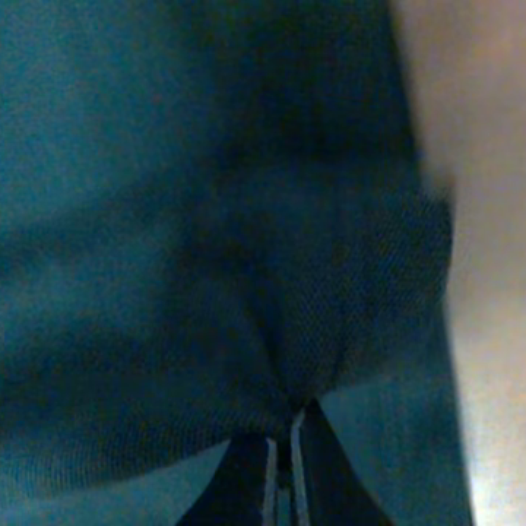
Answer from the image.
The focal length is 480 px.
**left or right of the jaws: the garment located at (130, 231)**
Left.

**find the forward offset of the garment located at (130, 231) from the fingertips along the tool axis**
4.7 centimeters.

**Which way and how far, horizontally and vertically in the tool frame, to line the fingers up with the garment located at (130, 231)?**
4.0 centimeters to the left, then 2.5 centimeters up.

